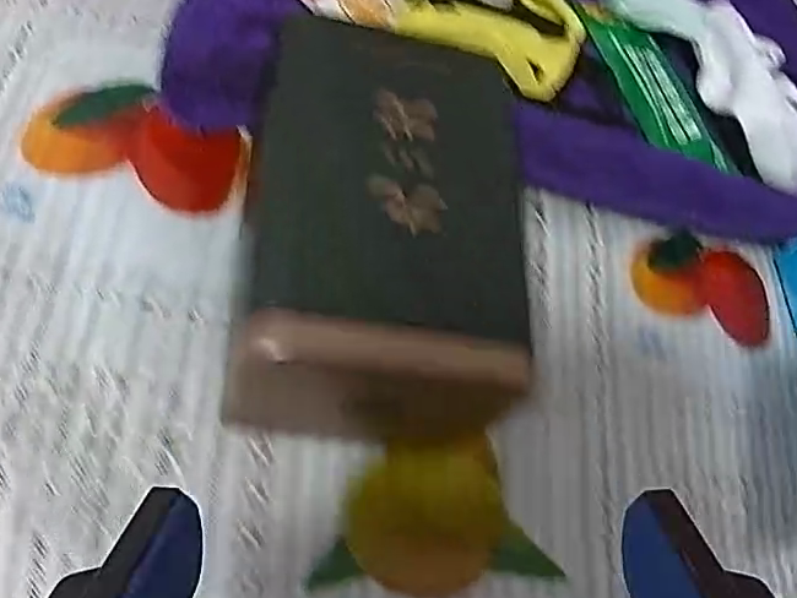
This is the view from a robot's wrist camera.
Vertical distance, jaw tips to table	0.097 m.
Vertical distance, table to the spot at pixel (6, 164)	0.000 m.
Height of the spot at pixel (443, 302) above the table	0.062 m.
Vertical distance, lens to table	0.221 m.
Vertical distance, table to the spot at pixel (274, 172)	0.059 m.
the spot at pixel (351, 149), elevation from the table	0.062 m.
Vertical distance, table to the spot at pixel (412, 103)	0.062 m.
